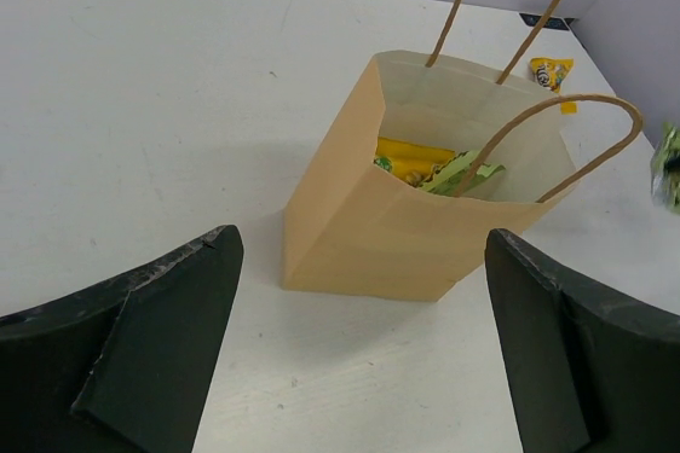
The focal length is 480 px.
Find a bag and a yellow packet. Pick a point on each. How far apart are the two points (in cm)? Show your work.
Bag: at (367, 233), depth ≈ 30.6 cm
Yellow packet: at (549, 70), depth ≈ 70.5 cm
Offset across the image ≈ 33.1 cm
Depth offset = 70.5 − 30.6 = 39.9 cm
Straight-line distance = √(offset across the image² + depth offset²) = √(33.1² + 39.9²) = 51.8 cm
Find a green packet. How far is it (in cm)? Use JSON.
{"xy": [444, 180], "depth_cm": 33.4}
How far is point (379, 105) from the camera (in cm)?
26.6
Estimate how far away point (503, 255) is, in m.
0.128
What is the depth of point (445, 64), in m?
0.318
